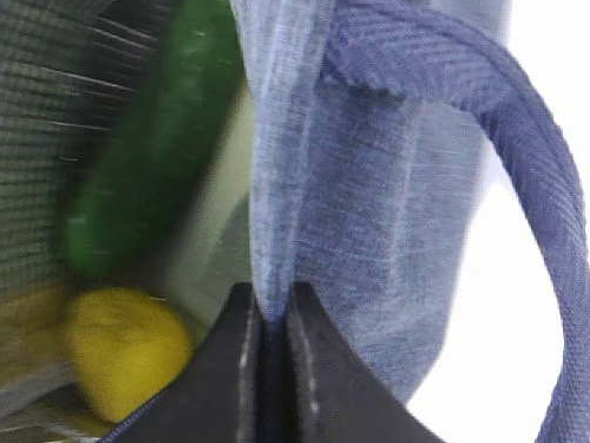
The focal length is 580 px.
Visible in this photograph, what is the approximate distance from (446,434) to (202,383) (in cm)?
21.9

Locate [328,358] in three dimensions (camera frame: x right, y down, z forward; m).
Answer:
(0.005, 0.020, 0.088)

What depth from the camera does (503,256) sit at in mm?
251

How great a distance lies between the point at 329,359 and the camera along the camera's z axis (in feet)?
0.287

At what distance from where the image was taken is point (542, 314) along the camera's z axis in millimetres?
246

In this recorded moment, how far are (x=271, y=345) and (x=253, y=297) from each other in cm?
1.0

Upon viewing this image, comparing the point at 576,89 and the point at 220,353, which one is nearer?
the point at 220,353

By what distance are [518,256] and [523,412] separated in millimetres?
67

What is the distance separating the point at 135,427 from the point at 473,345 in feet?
0.701

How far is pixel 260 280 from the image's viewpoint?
4.15 inches

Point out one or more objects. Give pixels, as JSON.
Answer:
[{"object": "lemon", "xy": [125, 350]}, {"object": "cucumber", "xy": [149, 149]}, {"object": "bag", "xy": [367, 173]}]

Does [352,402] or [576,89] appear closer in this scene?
[352,402]

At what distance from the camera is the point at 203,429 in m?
0.070

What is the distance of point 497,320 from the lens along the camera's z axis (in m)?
0.254

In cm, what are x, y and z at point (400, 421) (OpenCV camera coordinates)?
(1.3, 2.5, 7.3)

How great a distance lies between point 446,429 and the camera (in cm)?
27.0

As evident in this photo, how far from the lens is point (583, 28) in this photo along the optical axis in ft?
0.771
